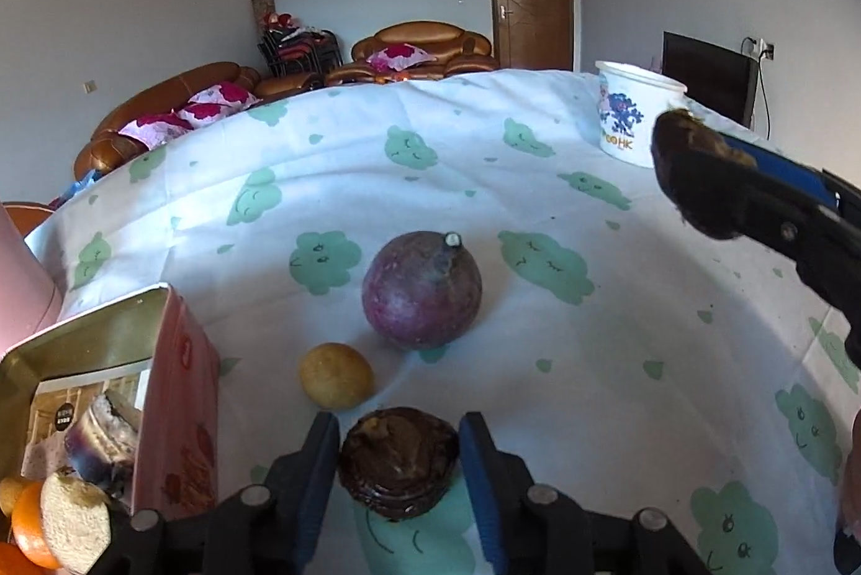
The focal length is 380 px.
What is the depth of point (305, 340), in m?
0.179
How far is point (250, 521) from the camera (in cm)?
6.8
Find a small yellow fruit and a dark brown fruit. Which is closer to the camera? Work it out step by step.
Small yellow fruit: at (336, 375), depth ≈ 13.9 cm
Dark brown fruit: at (398, 456), depth ≈ 10.9 cm
Depths: 10.9 < 13.9
Answer: dark brown fruit
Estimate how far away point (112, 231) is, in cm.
27.4
